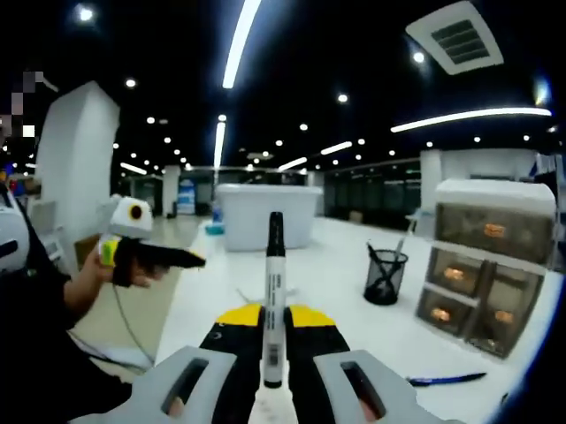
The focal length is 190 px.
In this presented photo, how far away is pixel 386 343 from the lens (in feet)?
0.634

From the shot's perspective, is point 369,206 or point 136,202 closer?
point 136,202

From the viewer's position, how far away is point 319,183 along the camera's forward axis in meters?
6.263

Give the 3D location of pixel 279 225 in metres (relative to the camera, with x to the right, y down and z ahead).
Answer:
(0.001, 0.005, 0.123)

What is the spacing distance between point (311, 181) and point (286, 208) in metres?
5.849

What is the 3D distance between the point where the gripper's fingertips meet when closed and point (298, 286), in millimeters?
294

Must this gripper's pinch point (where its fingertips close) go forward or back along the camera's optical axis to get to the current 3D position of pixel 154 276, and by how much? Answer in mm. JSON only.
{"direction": "forward", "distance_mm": 104}

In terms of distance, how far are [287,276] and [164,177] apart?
713.4 cm

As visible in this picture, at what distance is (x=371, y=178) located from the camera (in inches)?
204.35

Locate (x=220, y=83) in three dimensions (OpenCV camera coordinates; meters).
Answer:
(-0.911, -2.167, 2.335)

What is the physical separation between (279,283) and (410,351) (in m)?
0.241

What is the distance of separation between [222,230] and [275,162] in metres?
5.548

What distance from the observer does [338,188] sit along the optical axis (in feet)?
20.402

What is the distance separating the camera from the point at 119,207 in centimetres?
21.1

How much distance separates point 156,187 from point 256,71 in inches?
229.05

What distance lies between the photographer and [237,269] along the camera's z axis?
50.1cm

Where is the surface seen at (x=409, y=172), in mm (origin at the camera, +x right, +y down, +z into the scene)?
(3673, -1281, 4195)

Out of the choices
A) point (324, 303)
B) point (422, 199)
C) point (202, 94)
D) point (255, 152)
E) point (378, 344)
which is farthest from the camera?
point (255, 152)

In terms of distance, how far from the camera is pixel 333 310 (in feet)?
0.995

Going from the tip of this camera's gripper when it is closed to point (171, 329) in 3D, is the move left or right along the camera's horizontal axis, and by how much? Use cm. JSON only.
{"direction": "left", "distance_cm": 17.7}

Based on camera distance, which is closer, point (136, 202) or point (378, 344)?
point (378, 344)

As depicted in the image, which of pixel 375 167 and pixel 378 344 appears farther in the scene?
pixel 375 167

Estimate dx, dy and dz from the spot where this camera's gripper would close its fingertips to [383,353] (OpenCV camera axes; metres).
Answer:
(0.131, 0.128, 0.046)

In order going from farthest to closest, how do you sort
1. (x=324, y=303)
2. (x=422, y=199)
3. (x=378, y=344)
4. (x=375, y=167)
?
1. (x=375, y=167)
2. (x=422, y=199)
3. (x=324, y=303)
4. (x=378, y=344)

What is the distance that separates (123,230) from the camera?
0.687ft

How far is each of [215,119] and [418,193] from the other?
546.2 cm

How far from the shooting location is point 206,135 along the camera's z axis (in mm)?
4444
